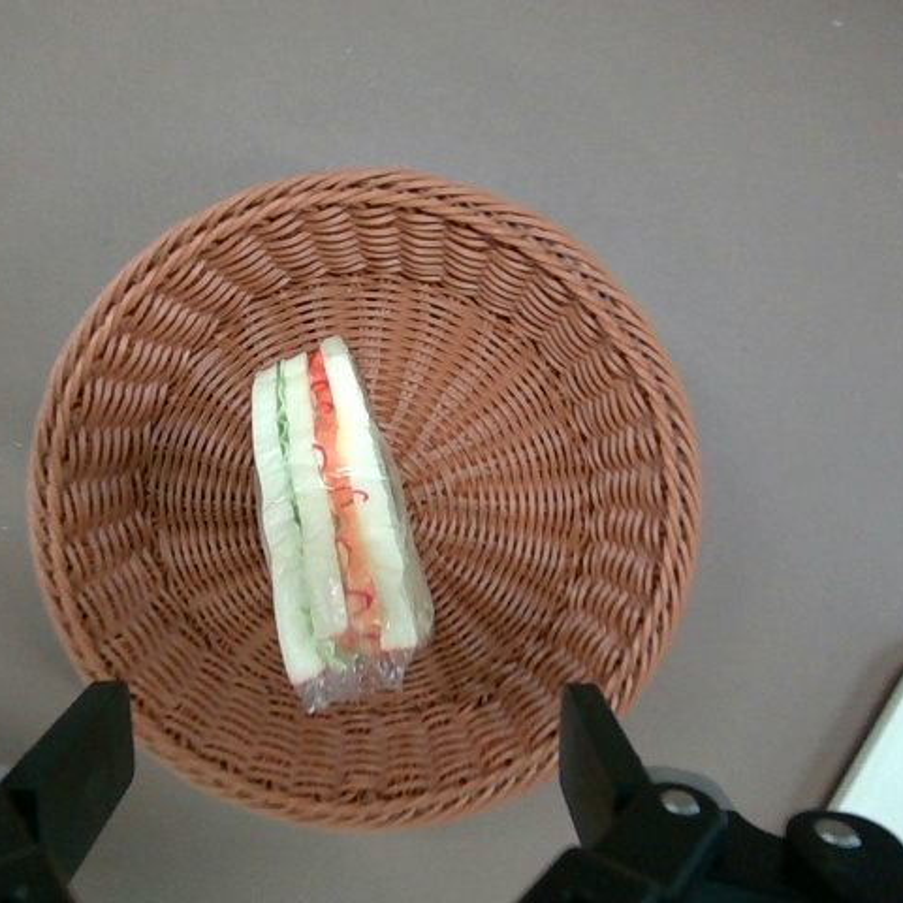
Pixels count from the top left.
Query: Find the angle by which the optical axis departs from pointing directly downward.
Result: around 8°
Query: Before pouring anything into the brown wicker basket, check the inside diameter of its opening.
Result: around 0.272 metres
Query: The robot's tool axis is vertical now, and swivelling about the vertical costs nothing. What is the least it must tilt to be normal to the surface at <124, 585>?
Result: around 61°
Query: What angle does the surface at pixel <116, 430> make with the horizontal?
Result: around 61°
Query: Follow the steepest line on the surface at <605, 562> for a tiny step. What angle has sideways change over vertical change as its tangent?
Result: around 27°
